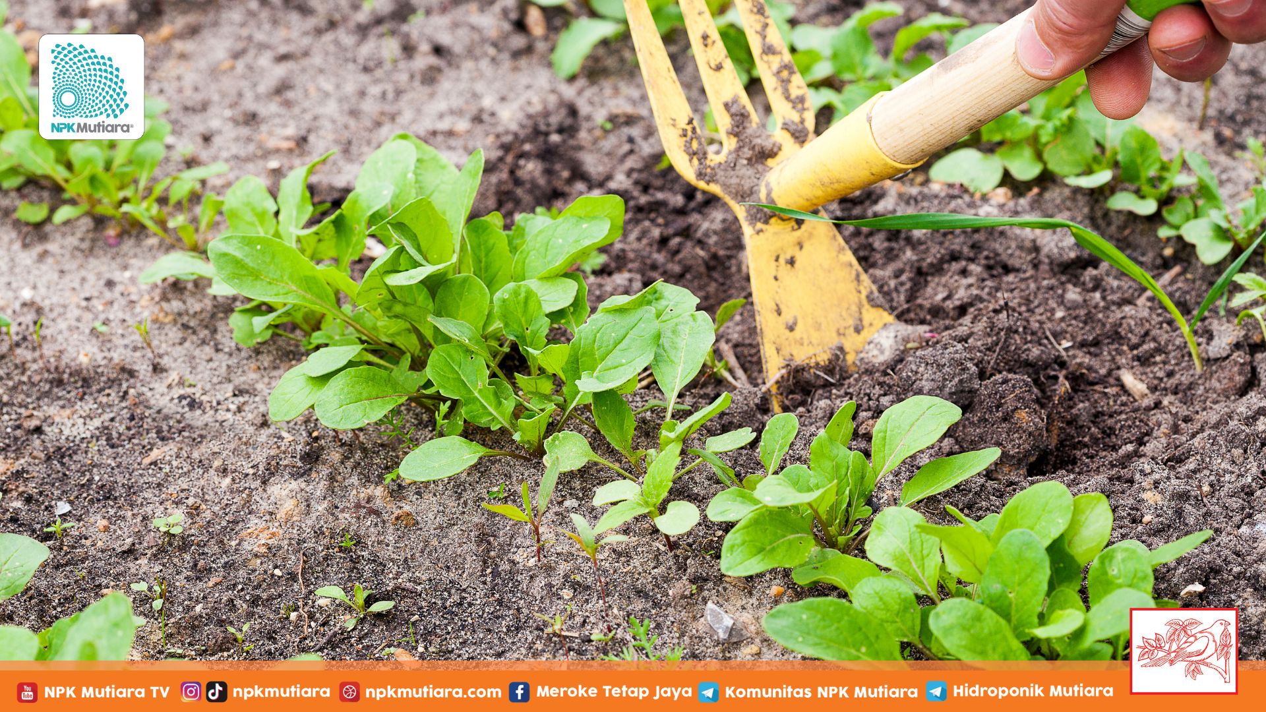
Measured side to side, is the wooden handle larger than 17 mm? yes
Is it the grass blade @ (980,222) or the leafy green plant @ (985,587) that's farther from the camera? grass blade
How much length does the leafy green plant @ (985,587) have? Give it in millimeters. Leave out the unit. 153
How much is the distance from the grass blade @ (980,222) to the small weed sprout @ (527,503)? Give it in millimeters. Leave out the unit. 208
